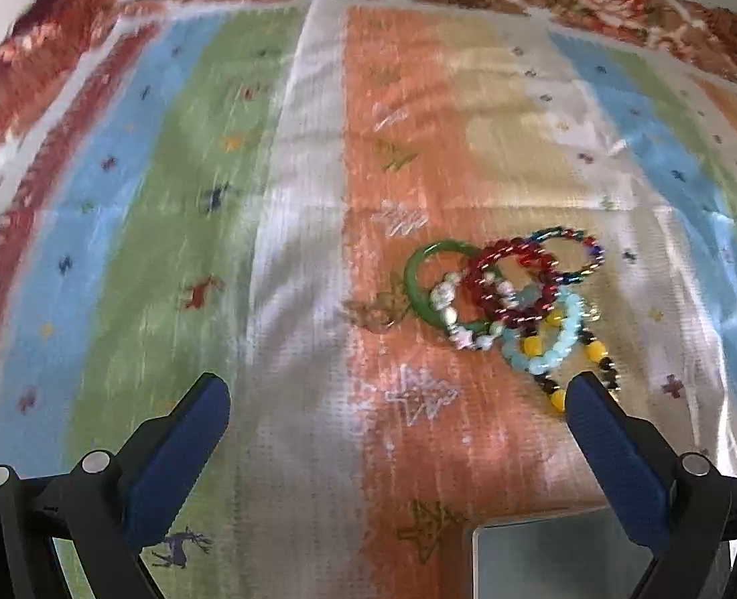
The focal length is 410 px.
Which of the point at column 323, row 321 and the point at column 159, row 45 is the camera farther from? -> That's the point at column 159, row 45.
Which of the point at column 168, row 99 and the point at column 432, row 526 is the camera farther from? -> That's the point at column 168, row 99.
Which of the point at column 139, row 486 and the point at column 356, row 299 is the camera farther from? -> That's the point at column 356, row 299.
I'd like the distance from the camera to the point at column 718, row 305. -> I'd estimate 269 mm.
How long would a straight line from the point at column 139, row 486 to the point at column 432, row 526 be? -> Roughly 176 mm.
